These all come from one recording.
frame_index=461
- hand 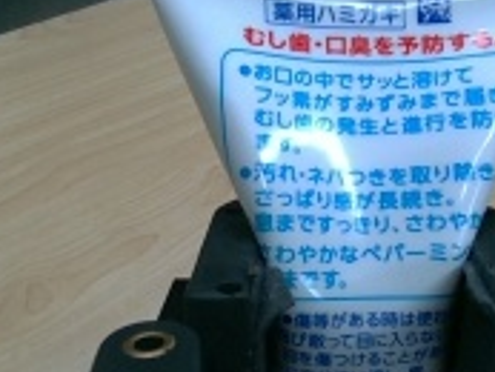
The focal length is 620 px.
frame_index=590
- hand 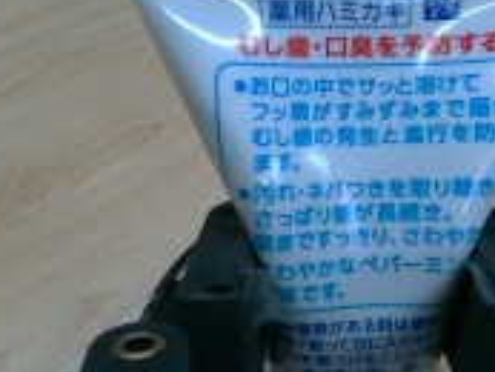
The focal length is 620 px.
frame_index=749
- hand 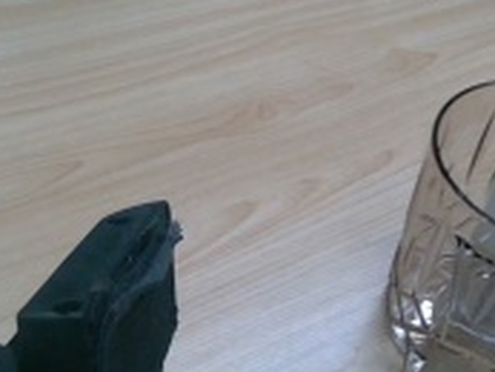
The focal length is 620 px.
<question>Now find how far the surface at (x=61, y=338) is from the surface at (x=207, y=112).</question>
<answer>0.287 metres</answer>
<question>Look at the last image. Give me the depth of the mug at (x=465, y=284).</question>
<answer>0.194 metres</answer>
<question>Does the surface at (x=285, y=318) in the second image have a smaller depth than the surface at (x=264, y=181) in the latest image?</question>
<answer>yes</answer>
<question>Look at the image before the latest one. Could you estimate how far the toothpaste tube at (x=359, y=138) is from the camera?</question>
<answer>0.081 metres</answer>
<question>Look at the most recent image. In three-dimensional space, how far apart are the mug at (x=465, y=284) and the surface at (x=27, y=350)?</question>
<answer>0.158 metres</answer>
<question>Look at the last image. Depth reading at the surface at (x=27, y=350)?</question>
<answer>0.068 metres</answer>
